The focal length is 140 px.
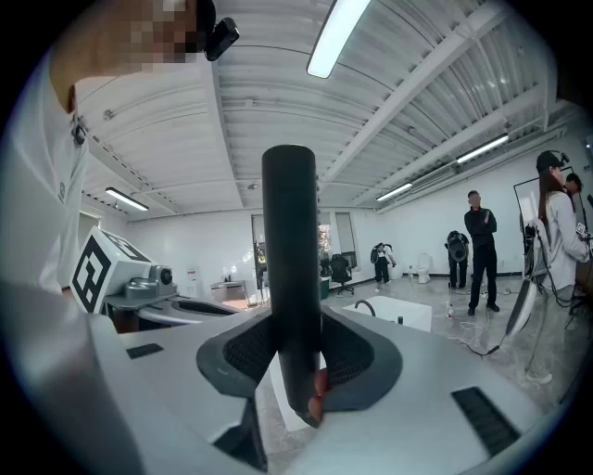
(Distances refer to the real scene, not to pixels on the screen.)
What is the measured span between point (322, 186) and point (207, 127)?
2.456 meters

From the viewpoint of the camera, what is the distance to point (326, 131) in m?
1.674

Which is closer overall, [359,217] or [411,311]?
[411,311]

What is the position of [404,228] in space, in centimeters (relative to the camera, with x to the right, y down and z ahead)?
(350.9, -34.6, 405.6)

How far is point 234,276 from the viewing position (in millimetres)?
3439

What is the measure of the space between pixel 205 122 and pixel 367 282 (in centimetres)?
553.4

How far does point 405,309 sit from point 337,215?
3.898m

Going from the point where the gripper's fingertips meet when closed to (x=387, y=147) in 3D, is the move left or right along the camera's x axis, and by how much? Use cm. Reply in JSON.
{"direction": "right", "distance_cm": 157.6}

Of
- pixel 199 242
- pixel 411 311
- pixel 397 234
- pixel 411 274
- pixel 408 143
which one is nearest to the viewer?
pixel 411 311

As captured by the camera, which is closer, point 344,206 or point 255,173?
point 255,173

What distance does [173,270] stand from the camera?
2.941 meters

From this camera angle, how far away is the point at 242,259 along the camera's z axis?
3.579 m

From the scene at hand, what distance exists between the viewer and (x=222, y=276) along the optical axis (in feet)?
10.965

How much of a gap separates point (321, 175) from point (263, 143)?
1.496 m

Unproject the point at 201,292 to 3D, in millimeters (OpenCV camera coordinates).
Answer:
(-2613, 1421, 3085)

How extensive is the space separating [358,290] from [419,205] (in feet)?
10.637

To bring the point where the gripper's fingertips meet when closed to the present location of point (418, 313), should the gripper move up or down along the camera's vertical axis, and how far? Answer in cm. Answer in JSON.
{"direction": "down", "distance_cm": 69.2}

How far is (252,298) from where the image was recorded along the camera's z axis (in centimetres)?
347.7

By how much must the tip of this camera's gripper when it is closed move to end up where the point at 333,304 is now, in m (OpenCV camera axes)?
(0.771, 1.492, 2.933)

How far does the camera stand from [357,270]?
4560 mm

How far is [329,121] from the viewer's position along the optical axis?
1513mm

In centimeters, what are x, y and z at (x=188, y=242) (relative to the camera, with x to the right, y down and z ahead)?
(-305.1, 10.1, 319.2)

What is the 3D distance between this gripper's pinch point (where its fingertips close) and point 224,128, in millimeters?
2026

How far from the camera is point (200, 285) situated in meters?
3.109

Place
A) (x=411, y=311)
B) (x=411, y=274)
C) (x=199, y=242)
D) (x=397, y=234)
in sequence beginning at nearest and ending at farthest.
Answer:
1. (x=411, y=311)
2. (x=199, y=242)
3. (x=411, y=274)
4. (x=397, y=234)

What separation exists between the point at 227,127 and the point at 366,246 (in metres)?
4.995
